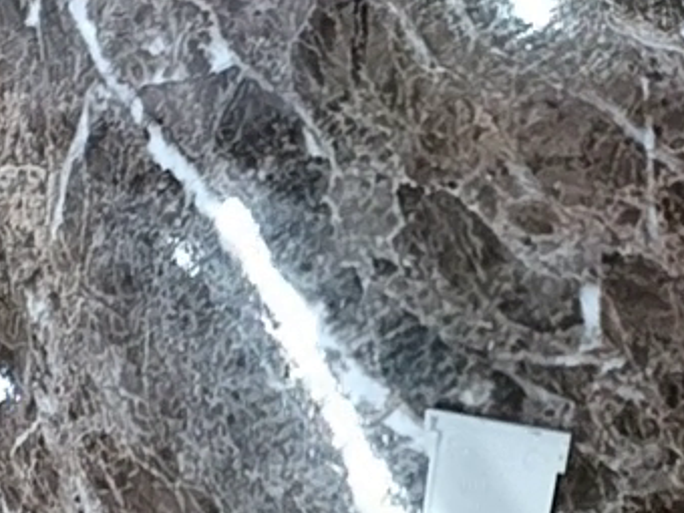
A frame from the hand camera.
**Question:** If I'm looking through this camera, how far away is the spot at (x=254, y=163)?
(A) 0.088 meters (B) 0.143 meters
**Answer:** B

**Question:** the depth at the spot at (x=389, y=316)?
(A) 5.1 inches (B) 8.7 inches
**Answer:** A

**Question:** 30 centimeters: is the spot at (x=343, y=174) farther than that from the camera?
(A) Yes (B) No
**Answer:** B

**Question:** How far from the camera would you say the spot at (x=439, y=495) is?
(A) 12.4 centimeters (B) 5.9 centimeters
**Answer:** A

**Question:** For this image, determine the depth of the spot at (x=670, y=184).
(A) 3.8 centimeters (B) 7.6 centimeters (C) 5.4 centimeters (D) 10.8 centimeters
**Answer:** D

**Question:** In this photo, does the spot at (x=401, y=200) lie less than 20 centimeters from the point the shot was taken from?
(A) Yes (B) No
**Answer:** A

